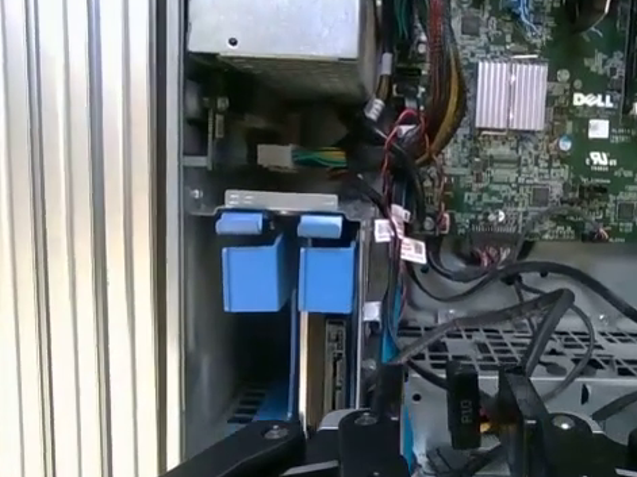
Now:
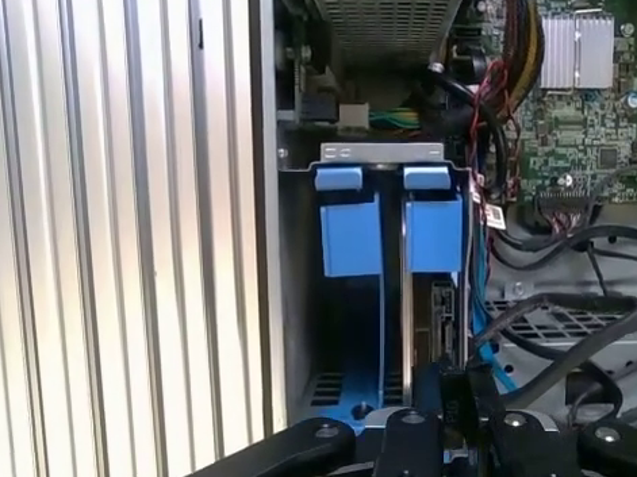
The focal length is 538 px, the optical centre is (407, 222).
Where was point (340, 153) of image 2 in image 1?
[243, 200]
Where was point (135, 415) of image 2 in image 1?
[82, 416]
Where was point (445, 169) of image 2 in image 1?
[339, 219]
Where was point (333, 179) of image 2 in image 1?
[233, 224]
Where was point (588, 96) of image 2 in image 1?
[523, 137]
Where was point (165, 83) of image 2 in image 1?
[124, 104]
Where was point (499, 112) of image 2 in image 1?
[421, 156]
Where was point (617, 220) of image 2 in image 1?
[547, 256]
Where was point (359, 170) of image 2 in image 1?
[259, 217]
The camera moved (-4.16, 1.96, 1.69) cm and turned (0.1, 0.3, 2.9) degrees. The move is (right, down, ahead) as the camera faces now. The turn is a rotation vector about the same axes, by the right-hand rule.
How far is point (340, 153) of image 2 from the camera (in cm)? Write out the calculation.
Same point in image 1: (243, 200)
Lens distortion: small
Corrected for the turn = (243, 200) rotated by (-0.1, -0.3, -2.9) degrees = (239, 209)
Shift in x = 239 − 340 = -101 px
Pixels from centre = 239 − 407 = -168 px
Depth = (focal length × move right − pixels from centre × move ahead) ÷ shift = (538 × (-4.16) − (-168) × 1.69) ÷ (-101) = (-2238.08 − (-283.92)) ÷ (-101) = -1954.16 ÷ (-101) = 19.3 cm
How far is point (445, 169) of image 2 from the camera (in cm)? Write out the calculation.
Same point in image 1: (339, 219)
Lens distortion: small
Corrected for the turn = (339, 219) rotated by (-0.1, -0.3, -2.9) degrees = (336, 223)
Shift in x = 336 − 445 = -109 px
Pixels from centre = 336 − 407 = -71 px
Depth = (focal length × move right − pixels from centre × move ahead) ÷ shift = (538 × (-4.16) − (-71) × 1.69) ÷ (-109) = (-2238.08 − (-119.99)) ÷ (-109) = -2118.09 ÷ (-109) = 19.4 cm
